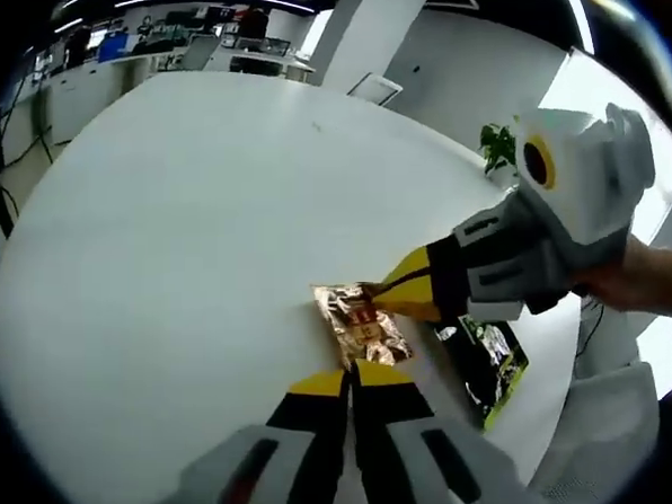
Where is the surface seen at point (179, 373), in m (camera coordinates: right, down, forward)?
(-0.082, 0.063, 0.093)

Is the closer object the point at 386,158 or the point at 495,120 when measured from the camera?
the point at 386,158

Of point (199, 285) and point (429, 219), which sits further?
point (429, 219)

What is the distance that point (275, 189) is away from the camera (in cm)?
22.4

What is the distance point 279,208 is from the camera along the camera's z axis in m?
0.207

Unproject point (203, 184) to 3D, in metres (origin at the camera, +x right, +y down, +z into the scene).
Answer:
(-0.125, -0.064, 0.193)

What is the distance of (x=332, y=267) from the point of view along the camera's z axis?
0.599 feet

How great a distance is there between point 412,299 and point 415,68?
364.0 cm

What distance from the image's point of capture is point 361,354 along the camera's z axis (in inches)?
5.29

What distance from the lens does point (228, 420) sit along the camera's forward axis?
0.088 meters

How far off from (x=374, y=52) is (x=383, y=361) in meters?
3.095

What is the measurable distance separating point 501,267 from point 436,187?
1.113ft

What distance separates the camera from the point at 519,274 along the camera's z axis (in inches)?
3.89

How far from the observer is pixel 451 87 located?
7.075 ft

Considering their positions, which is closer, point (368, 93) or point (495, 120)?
point (368, 93)

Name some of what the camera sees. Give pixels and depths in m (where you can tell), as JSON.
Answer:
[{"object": "flat green-edged packet", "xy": [493, 365], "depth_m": 0.162}, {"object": "crinkled gold foil packet", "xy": [361, 325], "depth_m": 0.148}, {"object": "white pillar", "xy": [373, 29]}, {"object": "potted plant", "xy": [496, 146], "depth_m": 0.765}, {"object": "smooth white counter", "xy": [191, 221], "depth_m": 0.161}]

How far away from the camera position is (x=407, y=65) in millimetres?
2536
